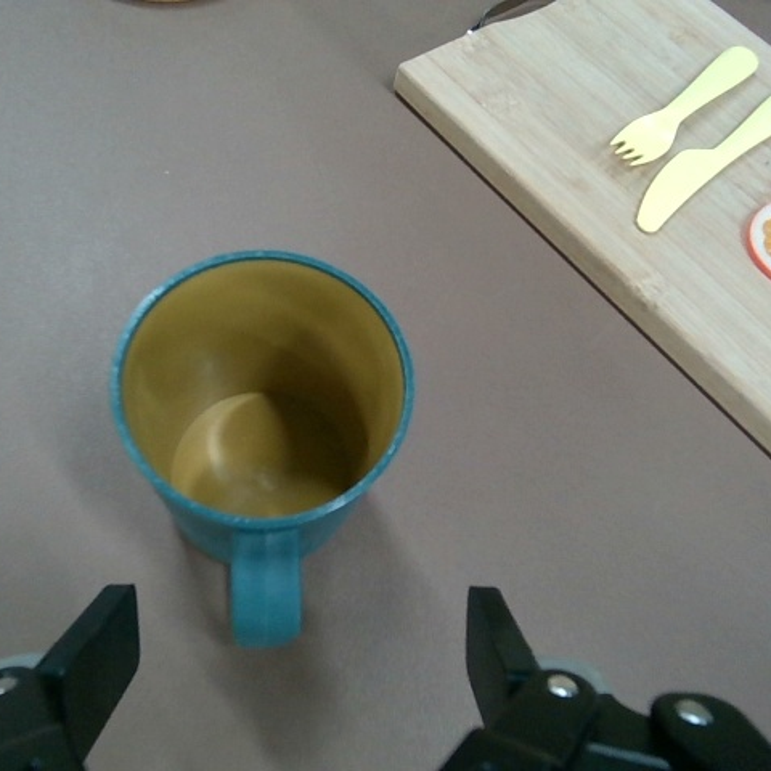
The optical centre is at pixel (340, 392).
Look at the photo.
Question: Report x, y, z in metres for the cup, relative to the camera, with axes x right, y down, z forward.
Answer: (-0.032, -0.006, 0.255)

